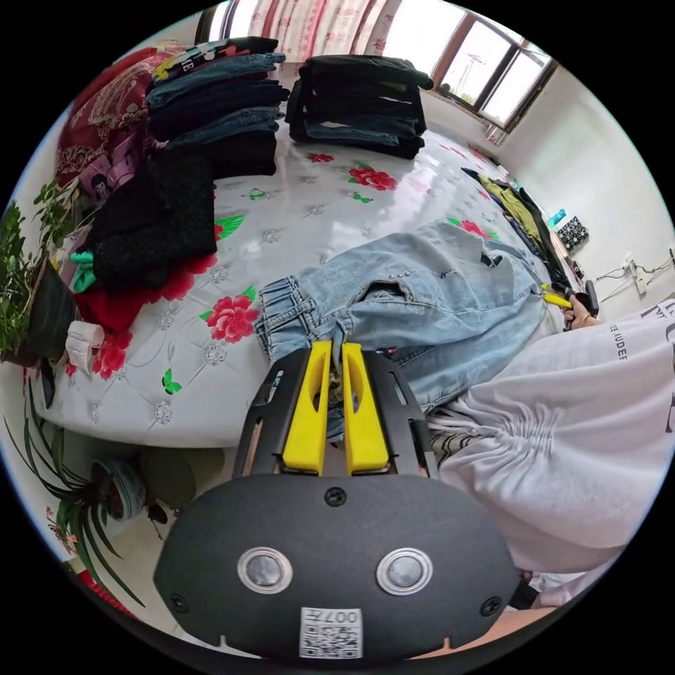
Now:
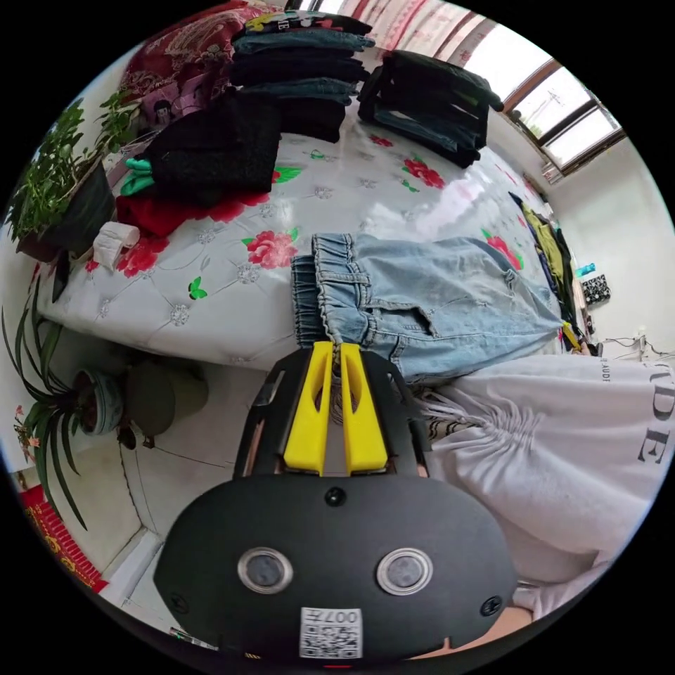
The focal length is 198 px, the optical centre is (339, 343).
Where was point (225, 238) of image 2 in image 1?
[183, 318]
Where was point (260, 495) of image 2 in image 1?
on the gripper
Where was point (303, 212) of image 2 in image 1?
[255, 264]
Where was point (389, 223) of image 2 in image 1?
[349, 247]
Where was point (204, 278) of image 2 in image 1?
[174, 369]
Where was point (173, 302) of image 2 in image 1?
[152, 401]
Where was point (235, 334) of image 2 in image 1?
[222, 421]
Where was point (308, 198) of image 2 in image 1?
[257, 247]
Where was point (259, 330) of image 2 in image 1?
[243, 412]
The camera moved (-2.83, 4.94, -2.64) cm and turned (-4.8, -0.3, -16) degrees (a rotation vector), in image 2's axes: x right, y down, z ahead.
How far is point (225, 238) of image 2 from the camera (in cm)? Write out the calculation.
Same point in image 1: (183, 318)
Lens distortion: too large to triangulate
Depth ≈ 26.8 cm
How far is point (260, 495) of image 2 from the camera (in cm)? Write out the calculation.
Same point in image 1: it moves with the camera, so can't triangulate
Depth ≈ 4.5 cm
